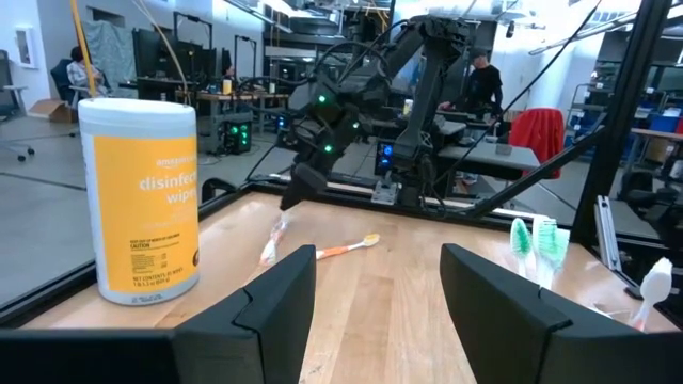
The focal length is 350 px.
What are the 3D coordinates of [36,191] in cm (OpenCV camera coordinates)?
(-259.1, -3.4, 287.9)

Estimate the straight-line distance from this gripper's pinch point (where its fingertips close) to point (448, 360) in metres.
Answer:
0.30

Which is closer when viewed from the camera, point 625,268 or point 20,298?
point 20,298

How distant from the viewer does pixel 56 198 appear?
9.107ft

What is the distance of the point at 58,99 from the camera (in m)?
5.00

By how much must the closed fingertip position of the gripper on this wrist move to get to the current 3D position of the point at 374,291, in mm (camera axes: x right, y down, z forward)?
(29, 109, 350)

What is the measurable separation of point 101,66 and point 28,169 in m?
2.48

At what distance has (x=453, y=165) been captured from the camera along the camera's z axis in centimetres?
123.6

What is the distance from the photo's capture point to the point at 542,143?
10.088 ft

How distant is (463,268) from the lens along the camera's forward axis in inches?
3.47

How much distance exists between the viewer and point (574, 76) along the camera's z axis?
4.85 m

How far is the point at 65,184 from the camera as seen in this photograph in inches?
122.77

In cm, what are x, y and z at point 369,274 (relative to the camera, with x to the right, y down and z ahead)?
(3.7, 11.5, 50.2)

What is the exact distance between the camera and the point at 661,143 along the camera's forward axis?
433.8 centimetres

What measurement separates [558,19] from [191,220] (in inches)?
237.63

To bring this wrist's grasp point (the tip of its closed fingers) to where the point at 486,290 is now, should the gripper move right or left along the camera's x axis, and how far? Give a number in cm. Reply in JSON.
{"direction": "right", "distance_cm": 2.2}

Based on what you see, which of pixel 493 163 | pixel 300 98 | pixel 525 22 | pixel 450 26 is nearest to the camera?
pixel 300 98

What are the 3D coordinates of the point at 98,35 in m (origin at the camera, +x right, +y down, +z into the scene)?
(-3.741, -2.434, 5.203)

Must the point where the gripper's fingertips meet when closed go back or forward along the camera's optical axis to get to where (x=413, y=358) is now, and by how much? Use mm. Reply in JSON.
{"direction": "forward", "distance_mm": 239}

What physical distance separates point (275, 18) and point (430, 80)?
5.53 metres

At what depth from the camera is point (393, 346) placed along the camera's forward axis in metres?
0.36

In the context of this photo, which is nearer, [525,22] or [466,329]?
[466,329]

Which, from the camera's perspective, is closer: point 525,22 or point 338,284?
point 338,284

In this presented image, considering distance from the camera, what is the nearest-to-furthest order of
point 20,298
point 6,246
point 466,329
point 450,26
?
point 466,329
point 20,298
point 450,26
point 6,246

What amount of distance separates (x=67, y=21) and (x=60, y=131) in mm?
1591

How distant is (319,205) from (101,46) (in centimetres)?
616.8

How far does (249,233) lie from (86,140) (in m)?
0.30
